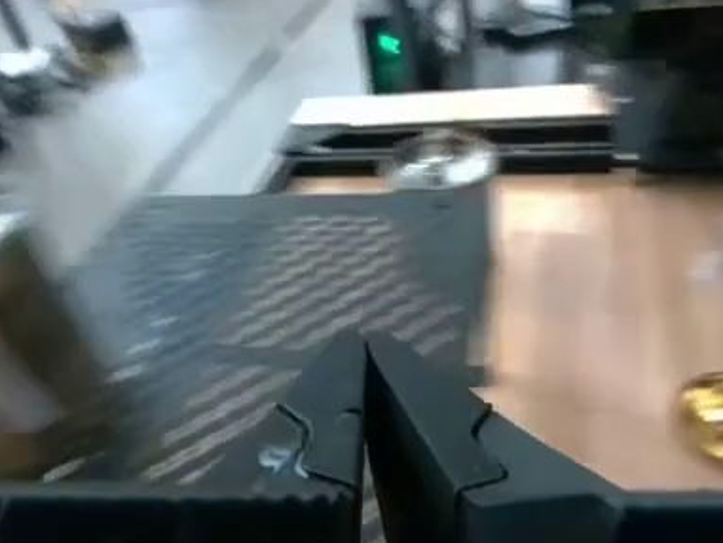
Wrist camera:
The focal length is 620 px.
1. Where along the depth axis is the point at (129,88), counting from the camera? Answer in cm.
345.9cm
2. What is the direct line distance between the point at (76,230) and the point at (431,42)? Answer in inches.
59.7in
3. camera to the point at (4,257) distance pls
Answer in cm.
18.5cm
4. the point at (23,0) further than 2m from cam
yes
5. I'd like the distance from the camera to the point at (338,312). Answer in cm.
26.7cm
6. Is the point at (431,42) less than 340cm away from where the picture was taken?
yes
